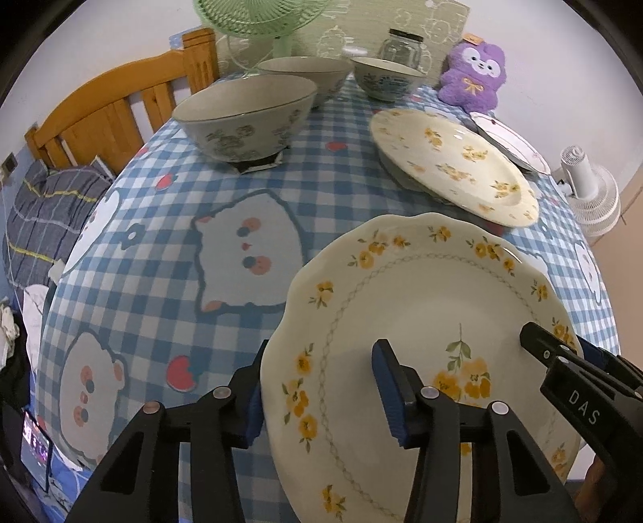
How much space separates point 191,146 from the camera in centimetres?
22.6

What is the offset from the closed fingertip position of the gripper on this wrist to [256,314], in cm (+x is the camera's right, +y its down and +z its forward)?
(-4.1, -1.5, 1.5)

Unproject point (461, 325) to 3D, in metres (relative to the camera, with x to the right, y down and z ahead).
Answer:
(0.086, 0.028, 0.137)

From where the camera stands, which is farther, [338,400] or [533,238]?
[533,238]

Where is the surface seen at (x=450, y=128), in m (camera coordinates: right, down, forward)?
(0.167, -0.202, 0.250)

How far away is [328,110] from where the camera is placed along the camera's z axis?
28.6cm

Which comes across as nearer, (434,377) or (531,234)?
(434,377)

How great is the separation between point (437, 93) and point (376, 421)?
631 millimetres

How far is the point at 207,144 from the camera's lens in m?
0.151

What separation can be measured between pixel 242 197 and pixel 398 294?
144mm

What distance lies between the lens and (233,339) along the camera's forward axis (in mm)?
136

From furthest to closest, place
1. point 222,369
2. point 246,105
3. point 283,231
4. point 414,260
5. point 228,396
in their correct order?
point 246,105
point 283,231
point 414,260
point 222,369
point 228,396

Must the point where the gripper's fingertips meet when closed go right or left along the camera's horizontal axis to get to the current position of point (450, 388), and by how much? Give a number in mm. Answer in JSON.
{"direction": "right", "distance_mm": 71}

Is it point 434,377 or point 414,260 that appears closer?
point 434,377

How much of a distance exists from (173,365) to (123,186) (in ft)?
0.702

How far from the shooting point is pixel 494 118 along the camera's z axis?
41.6 centimetres

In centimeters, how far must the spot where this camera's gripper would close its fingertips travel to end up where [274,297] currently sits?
4.4

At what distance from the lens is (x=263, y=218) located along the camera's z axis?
0.180 meters

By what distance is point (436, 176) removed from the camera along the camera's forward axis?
0.564 ft

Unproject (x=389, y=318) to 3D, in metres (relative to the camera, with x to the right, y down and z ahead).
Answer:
(0.037, 0.022, 0.137)

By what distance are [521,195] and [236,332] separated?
295mm

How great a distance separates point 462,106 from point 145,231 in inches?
23.78

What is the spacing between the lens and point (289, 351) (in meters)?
0.096

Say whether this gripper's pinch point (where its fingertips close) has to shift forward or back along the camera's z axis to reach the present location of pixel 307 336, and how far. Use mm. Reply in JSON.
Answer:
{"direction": "back", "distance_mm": 24}

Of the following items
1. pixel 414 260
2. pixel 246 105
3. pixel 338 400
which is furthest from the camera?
pixel 246 105

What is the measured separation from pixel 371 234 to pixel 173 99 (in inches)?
27.20

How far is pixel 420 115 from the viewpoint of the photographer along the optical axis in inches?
9.65
